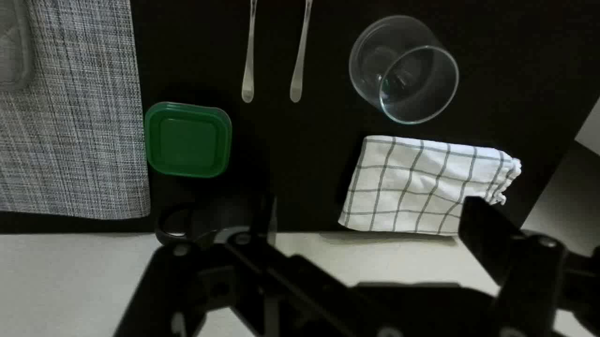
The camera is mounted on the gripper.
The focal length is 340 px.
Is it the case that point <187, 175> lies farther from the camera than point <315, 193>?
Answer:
no
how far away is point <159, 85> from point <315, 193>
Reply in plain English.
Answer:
Best guess: 242mm.
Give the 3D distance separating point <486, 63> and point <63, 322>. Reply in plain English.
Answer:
About 560mm apart.
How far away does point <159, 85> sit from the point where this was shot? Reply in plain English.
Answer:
I'd estimate 378mm.
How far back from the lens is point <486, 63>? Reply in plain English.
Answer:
That's 404mm.
